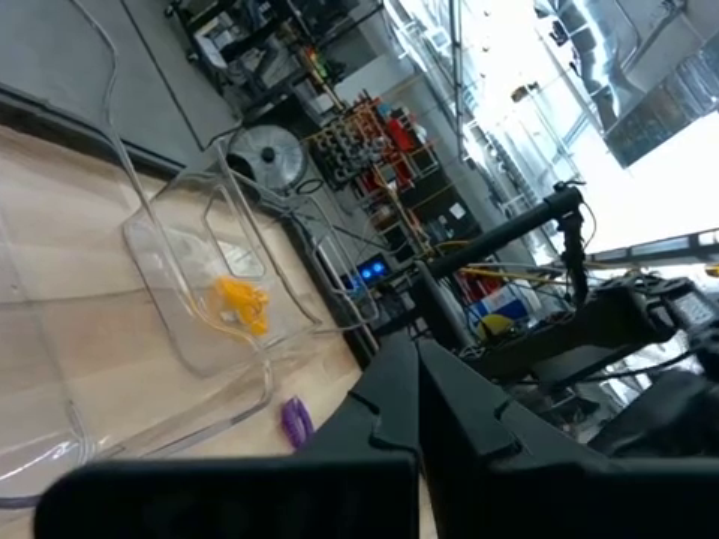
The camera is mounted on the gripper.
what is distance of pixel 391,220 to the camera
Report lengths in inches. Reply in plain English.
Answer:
The range from the camera to pixel 391,220 is 153.4 in.
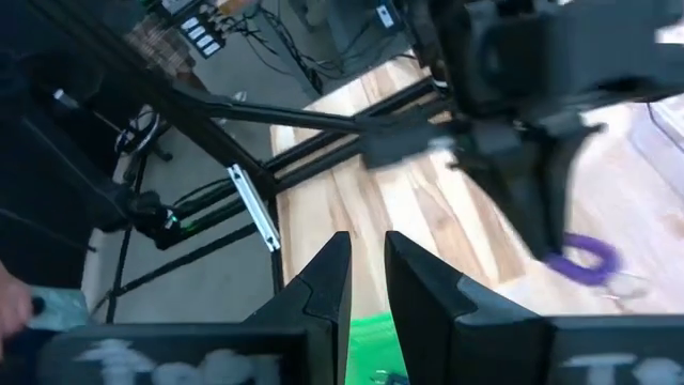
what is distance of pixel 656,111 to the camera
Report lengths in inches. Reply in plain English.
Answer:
The range from the camera to pixel 656,111 is 16.2 in.
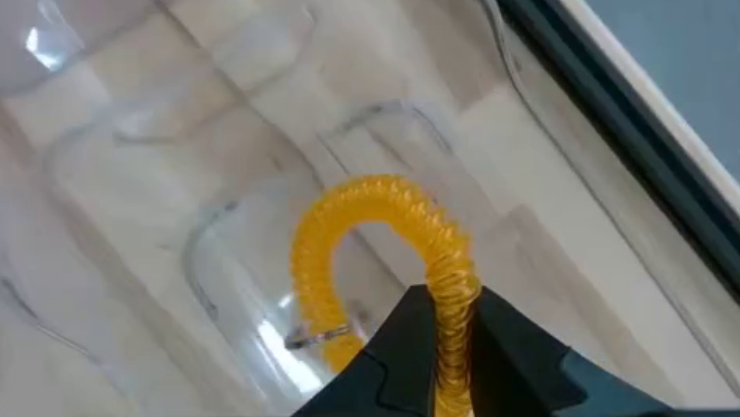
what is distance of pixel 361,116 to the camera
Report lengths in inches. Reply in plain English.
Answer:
The range from the camera to pixel 361,116 is 10.4 in.
